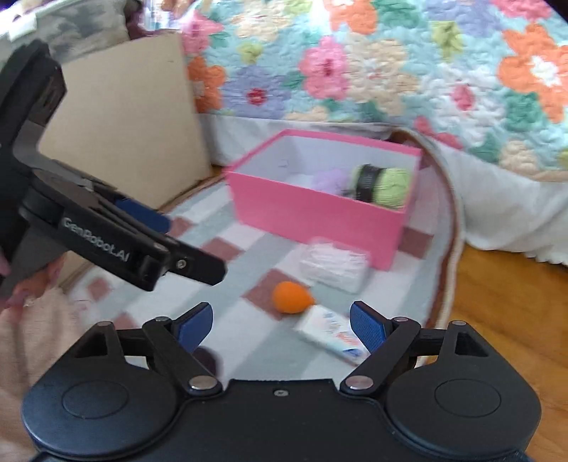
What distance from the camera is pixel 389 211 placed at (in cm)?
29.2

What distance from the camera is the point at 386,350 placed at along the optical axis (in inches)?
2.67

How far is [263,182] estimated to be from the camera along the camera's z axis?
378 mm

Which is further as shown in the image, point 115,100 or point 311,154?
point 311,154

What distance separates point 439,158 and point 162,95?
55.3 cm

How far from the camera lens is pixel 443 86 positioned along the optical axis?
29.0cm

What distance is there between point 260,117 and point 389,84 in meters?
0.318

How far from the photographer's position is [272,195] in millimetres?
387

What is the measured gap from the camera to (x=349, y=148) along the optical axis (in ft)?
1.548

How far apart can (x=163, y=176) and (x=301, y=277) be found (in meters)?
0.393

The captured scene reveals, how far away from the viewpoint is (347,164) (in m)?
0.497

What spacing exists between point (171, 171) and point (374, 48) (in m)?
0.489

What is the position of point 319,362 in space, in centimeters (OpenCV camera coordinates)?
(4.4, 13.1, 27.7)

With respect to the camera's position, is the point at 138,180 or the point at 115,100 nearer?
the point at 115,100

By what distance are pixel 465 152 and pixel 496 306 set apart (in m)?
0.244

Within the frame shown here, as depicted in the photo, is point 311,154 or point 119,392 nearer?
point 119,392

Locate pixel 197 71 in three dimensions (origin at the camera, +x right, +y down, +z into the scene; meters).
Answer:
(-0.204, -0.429, 0.521)

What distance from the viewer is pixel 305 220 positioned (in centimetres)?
38.4

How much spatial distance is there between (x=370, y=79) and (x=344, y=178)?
0.200 m

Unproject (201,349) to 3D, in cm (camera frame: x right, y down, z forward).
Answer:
(-9.9, 12.8, 30.1)

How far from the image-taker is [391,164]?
439 millimetres

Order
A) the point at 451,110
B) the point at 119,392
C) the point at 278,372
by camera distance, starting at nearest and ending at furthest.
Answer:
the point at 119,392 → the point at 278,372 → the point at 451,110

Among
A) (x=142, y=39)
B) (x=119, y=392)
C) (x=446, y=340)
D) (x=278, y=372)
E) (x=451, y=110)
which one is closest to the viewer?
(x=119, y=392)
